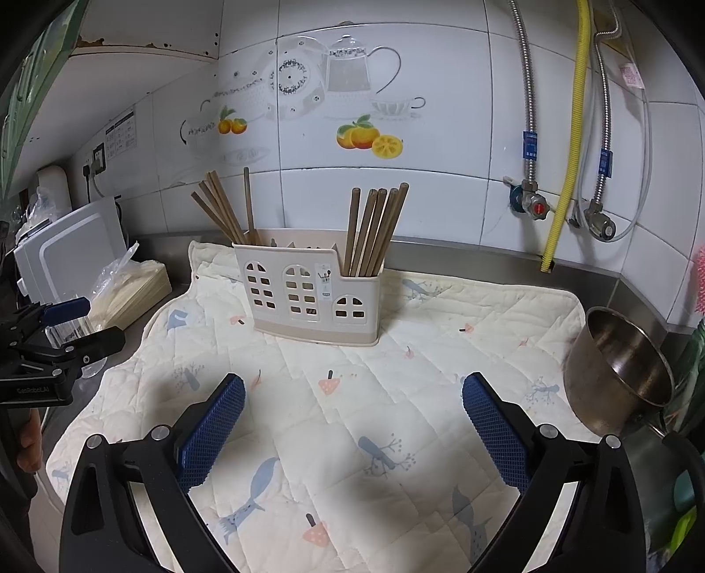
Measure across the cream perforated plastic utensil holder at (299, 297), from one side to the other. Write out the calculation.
Actual span ≈ 15.3 cm
Edge pixels: (304, 340), (308, 230)
Span in the image = √((308 − 304)² + (340 − 230)²) = 110 px
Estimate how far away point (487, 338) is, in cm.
37.2
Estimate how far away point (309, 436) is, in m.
0.25
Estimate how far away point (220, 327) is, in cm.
40.0
